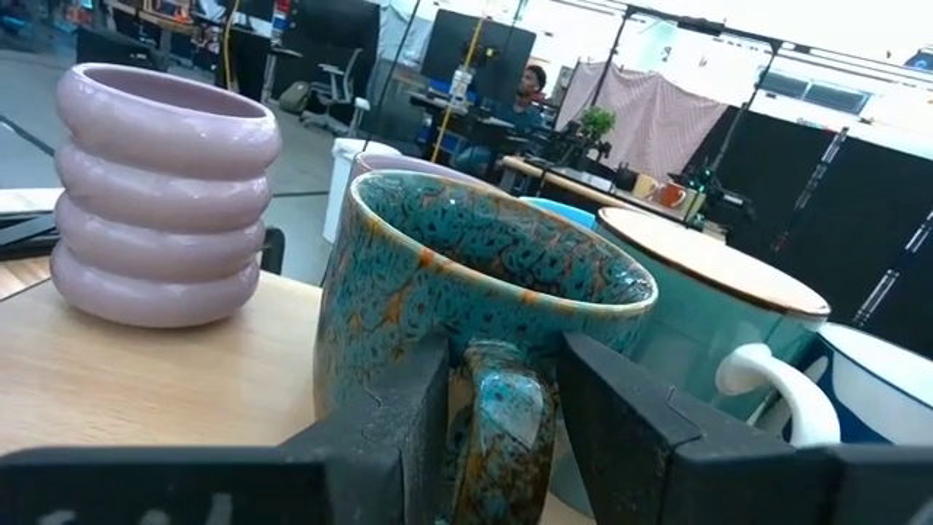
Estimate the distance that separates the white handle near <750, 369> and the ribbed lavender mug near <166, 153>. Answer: 0.236 meters
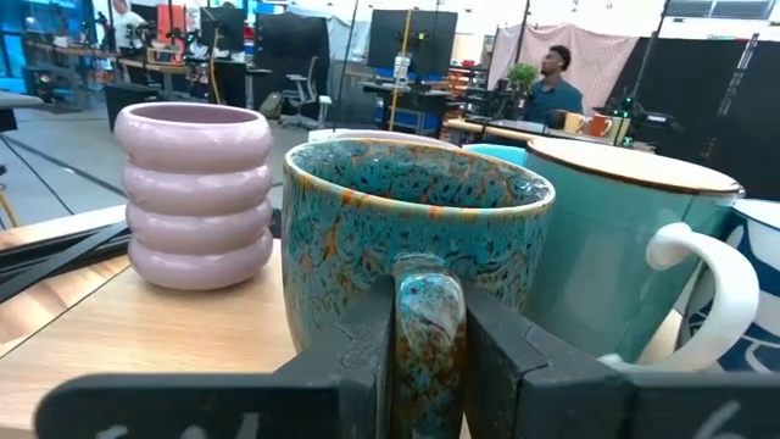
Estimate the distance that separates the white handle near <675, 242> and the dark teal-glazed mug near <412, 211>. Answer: 0.126 meters
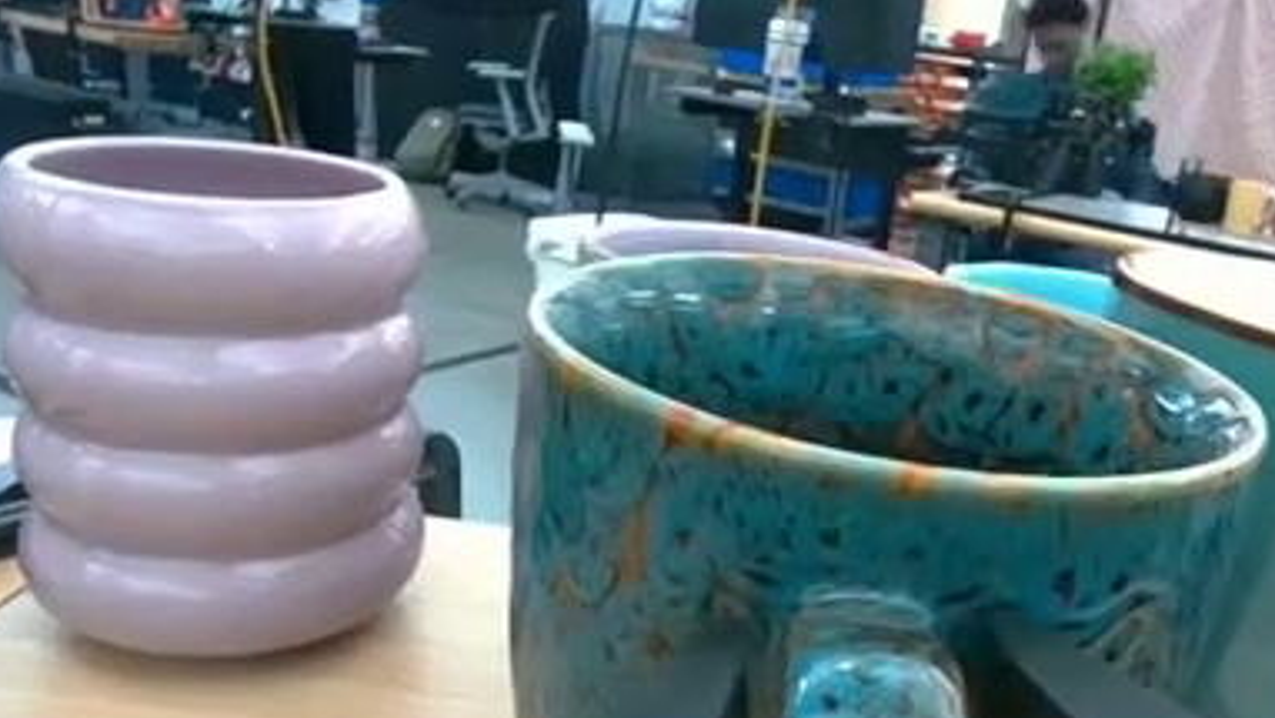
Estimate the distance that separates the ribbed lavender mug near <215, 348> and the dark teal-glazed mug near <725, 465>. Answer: 0.167 meters
